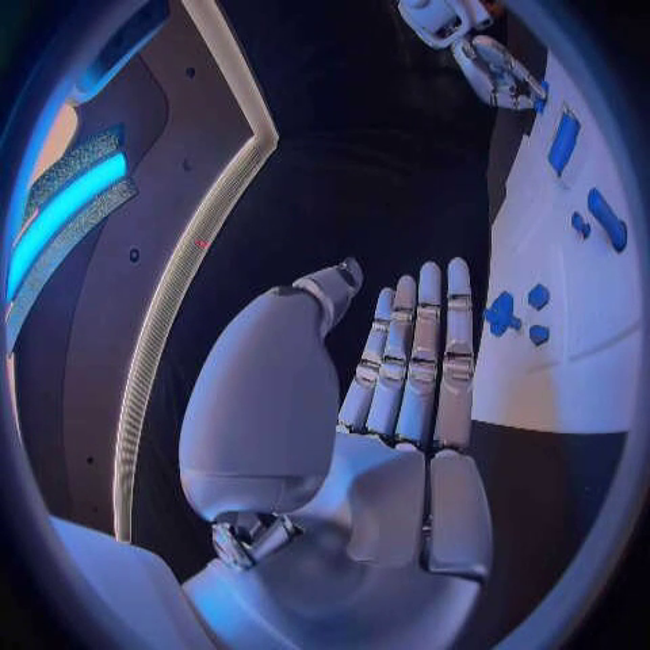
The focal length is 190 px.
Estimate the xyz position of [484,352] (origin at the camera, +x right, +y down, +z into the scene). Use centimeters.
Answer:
(26.4, 3.8, 24.5)

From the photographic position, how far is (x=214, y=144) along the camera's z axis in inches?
44.87

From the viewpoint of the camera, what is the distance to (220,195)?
4.314 feet

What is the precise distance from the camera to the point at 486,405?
20.9cm

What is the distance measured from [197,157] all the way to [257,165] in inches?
23.14

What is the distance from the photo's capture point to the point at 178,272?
1.229 m

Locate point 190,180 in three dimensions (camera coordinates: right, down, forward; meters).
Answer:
(-1.143, -0.957, 1.106)

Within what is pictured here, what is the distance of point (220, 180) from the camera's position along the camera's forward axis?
1273 mm

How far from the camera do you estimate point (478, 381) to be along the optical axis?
24.3cm

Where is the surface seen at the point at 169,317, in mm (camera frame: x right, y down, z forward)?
(-1357, -47, 1250)

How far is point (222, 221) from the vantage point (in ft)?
4.596

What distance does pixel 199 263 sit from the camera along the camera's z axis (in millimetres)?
1352

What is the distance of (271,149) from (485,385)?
84.30 inches

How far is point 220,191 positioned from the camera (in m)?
1.304
